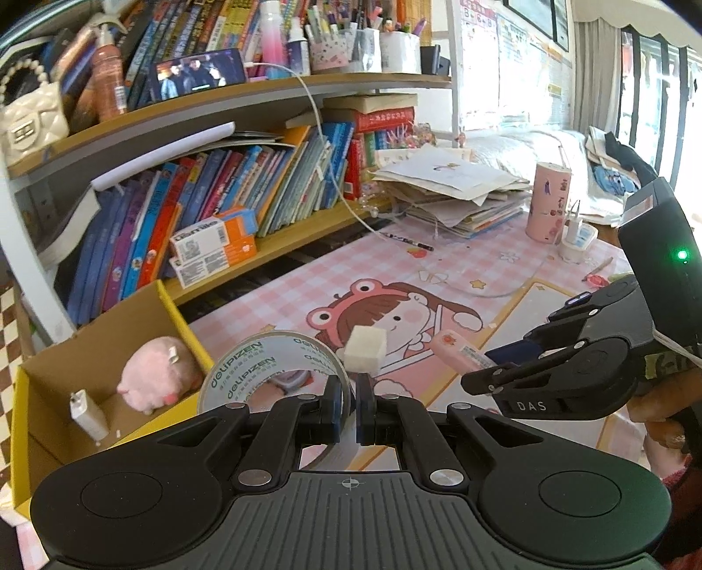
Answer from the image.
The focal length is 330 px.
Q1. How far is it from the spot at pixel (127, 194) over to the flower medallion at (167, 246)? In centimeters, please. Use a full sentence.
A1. I can't spot any flower medallion.

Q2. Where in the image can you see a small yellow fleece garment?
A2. I don't see any small yellow fleece garment in this image.

Q3. Depth reading at the pink plush pig? In centimeters, please. Use a full sentence.
A3. The pink plush pig is at a depth of 29.2 cm.

Q4. please estimate depth for the white charger plug at (87, 410)
In centimeters, please. Use a full sentence.
A4. The white charger plug at (87, 410) lies at roughly 27.8 cm from the camera.

Q5. How far from the camera would you say the spot at pixel (471, 165) is? In centimeters, please. Use a full sentence.
A5. In this image, the depth of the spot at pixel (471, 165) is roughly 69.7 cm.

